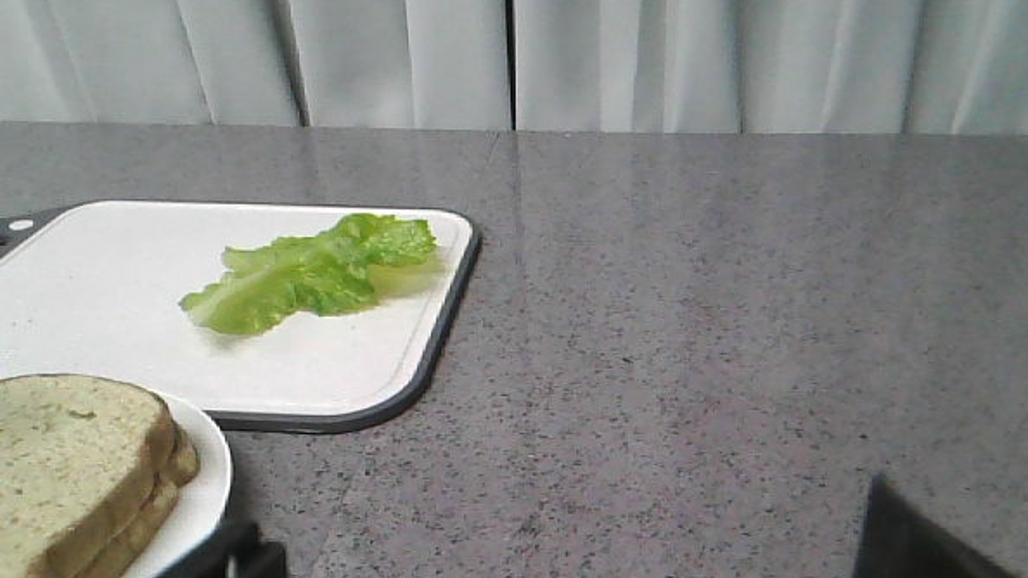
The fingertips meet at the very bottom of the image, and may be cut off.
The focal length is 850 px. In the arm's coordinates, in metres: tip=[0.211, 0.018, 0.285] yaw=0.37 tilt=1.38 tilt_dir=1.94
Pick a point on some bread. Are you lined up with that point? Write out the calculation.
Bread: pixel (97, 461)
Spot straight below the gripper: below the image
Gap right in the image ≈ -0.190 m
Gap up in the image ≈ 0.185 m
Image right, in the arm's axes = (cos(yaw), sin(yaw)) = (cos(0.37), sin(0.37)) = (0.932, 0.362)
Image up, in the arm's axes = (-sin(yaw), cos(yaw)) = (-0.362, 0.932)
Move = gap right × image right + gap up × image up = -0.190 × (0.932, 0.362) + 0.185 × (-0.362, 0.932) = (-0.244, 0.104) m
Target = tip + move = (0.211, 0.018) + (-0.244, 0.104) = (-0.033, 0.122) m
Length of the move = √((-0.244)² + 0.104²) = 0.265 m
Lined up (within 0.02 m)? 0.265 ≥ 0.02, so no
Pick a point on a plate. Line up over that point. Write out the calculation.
Plate: pixel (194, 518)
Spot straight below the gripper: below the image
Gap right in the image ≈ -0.161 m
Gap up in the image ≈ 0.187 m
Image right, in the arm's axes = (cos(yaw), sin(yaw)) = (cos(0.37), sin(0.37)) = (0.932, 0.362)
Image up, in the arm's axes = (-sin(yaw), cos(yaw)) = (-0.362, 0.932)
Move = gap right × image right + gap up × image up = -0.161 × (0.932, 0.362) + 0.187 × (-0.362, 0.932) = (-0.218, 0.116) m
Target = tip + move = (0.211, 0.018) + (-0.218, 0.116) = (-0.007, 0.134) m
Length of the move = √((-0.218)² + 0.116²) = 0.247 m
Already lined up (within 0.02 m)? 0.247 ≥ 0.02, so no
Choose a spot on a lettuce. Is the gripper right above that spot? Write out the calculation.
Lettuce: pixel (317, 274)
Spot straight below the gripper: below the image
Gap right in the image ≈ -0.148 m
Gap up in the image ≈ 0.371 m
Image right, in the arm's axes = (cos(yaw), sin(yaw)) = (cos(0.37), sin(0.37)) = (0.932, 0.362)
Image up, in the arm's axes = (-sin(yaw), cos(yaw)) = (-0.362, 0.932)
Move = gap right × image right + gap up × image up = -0.148 × (0.932, 0.362) + 0.371 × (-0.362, 0.932) = (-0.272, 0.292) m
Target = tip + move = (0.211, 0.018) + (-0.272, 0.292) = (-0.061, 0.310) m
Length of the move = √((-0.272)² + 0.292²) = 0.399 m
Lined up (within 0.02 m)? 0.399 ≥ 0.02, so no
